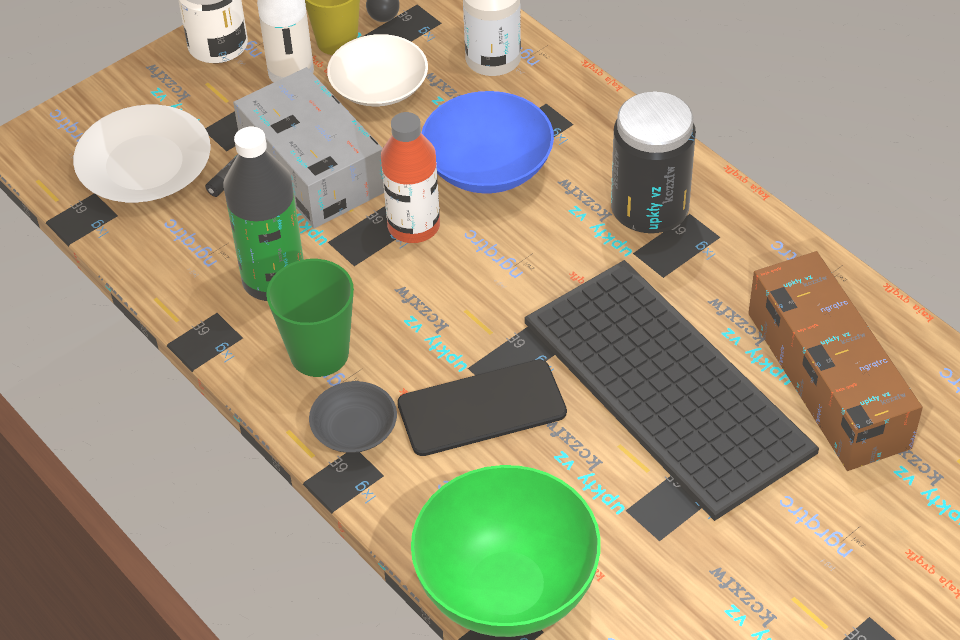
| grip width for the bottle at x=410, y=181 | 0.05 m |
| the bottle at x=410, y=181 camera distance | 1.93 m |
